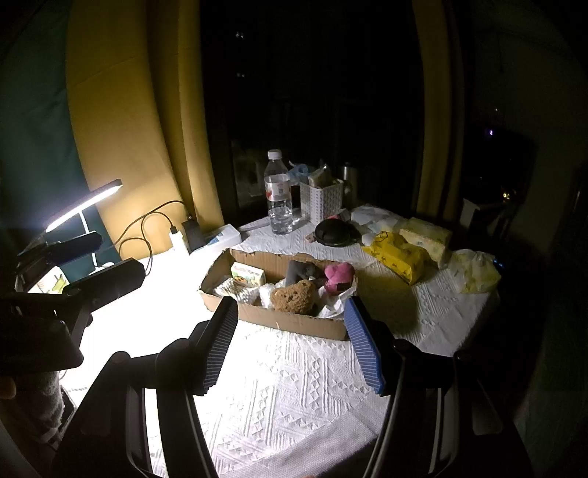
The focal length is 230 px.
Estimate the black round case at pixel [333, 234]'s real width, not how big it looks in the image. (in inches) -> 2.8 inches
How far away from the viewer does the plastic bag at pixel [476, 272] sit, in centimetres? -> 38.1 centimetres
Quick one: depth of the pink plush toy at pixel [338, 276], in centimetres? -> 37.9 centimetres
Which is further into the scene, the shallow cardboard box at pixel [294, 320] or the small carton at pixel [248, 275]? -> The small carton
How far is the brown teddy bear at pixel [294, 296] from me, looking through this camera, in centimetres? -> 34.4 centimetres
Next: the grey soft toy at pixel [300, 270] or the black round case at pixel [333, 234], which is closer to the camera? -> The grey soft toy
